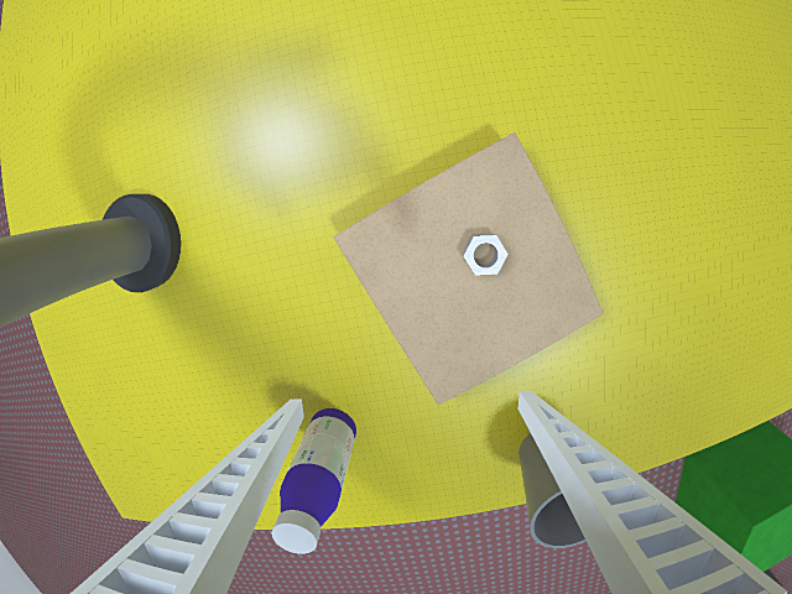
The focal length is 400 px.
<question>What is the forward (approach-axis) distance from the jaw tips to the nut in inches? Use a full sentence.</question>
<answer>The nut lies ahead of the gripper tips, along the gripper axis, by 5.5 inches.</answer>
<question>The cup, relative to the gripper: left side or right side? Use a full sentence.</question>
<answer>To bring the tool in line with the cup, nudge it right.</answer>
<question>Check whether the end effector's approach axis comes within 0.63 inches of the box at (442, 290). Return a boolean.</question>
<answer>False</answer>
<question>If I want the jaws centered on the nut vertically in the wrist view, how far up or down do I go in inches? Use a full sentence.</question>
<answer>In the tool frame, the nut's up/down displacement from the approach line is 1.3 inches up.</answer>
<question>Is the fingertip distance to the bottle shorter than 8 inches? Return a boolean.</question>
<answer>True</answer>
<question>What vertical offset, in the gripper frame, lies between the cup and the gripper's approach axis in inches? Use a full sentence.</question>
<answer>Aligning the fingers with the cup, as seen in the wrist camera, takes a vertical move of 5.3 inches down.</answer>
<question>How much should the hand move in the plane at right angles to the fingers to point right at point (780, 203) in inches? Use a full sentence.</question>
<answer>To aim the arm at point (780, 203), jog it 15.4 inches right and 4.1 inches up.</answer>
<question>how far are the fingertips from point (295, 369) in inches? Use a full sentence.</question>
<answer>The gap between the jaw tips and point (295, 369) is about 9.2 inches.</answer>
